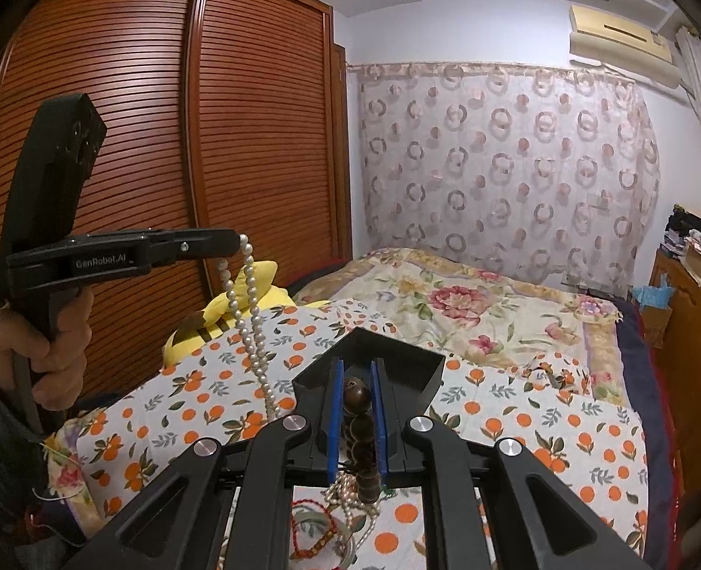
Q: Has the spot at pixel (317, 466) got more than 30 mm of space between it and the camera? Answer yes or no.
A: Yes.
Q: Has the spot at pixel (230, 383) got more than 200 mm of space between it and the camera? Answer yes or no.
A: Yes.
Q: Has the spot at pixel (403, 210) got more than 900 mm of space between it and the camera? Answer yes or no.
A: Yes.
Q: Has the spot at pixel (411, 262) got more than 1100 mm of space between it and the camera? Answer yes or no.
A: Yes.
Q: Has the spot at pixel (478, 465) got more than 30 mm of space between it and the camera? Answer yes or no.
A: Yes.
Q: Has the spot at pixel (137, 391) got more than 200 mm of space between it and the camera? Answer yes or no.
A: Yes.
